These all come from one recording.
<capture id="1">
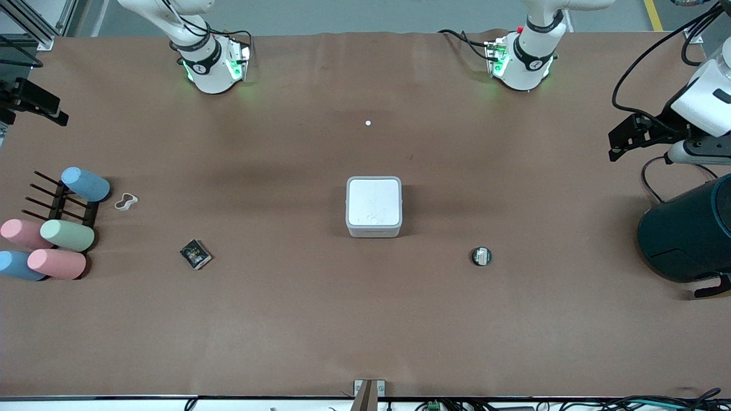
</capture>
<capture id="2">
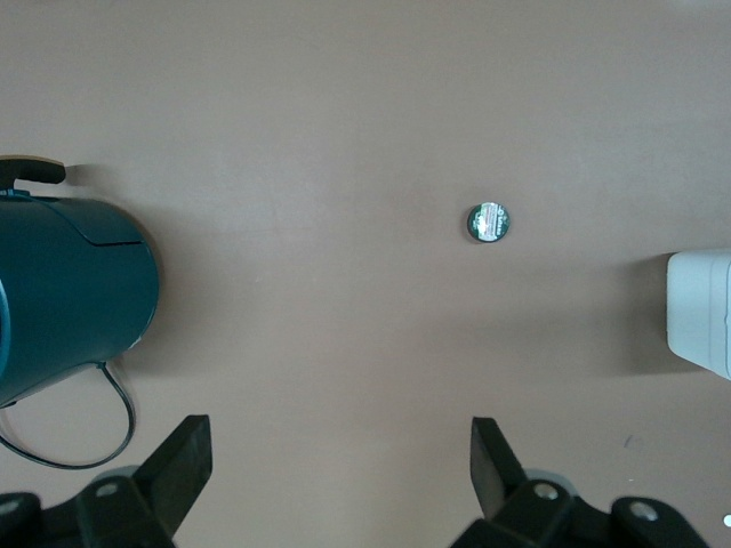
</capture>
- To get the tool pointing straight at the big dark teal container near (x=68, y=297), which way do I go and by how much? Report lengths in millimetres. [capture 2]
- Left: 292 millimeters, up: 19 millimeters
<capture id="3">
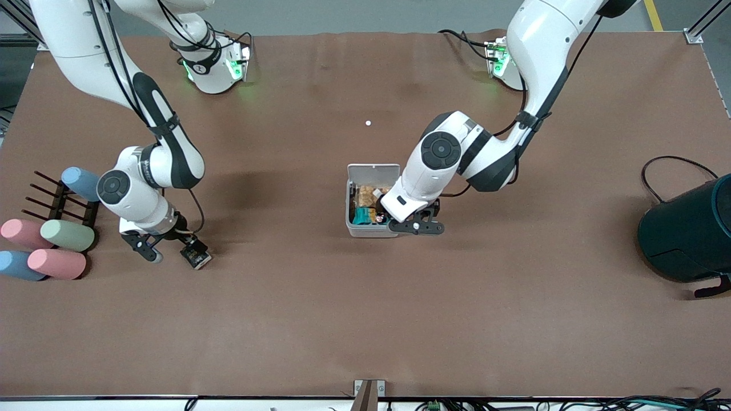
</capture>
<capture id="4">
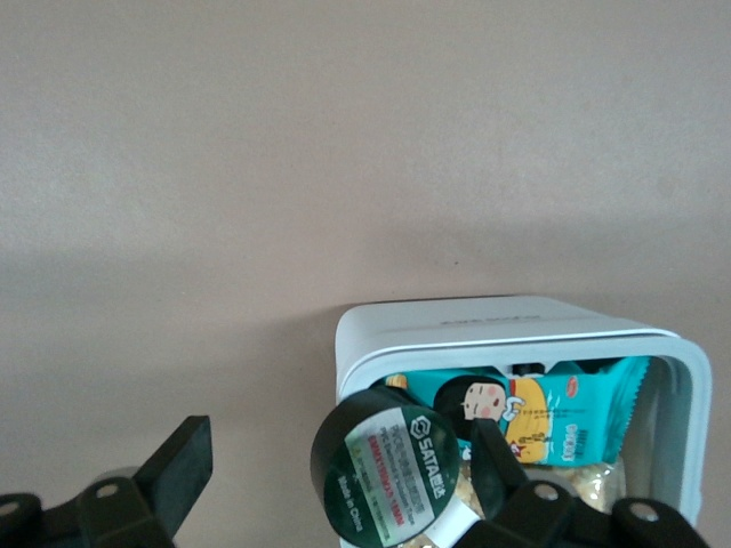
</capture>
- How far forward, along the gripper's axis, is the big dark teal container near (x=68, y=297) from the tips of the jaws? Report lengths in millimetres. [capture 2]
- Roughly 279 millimeters
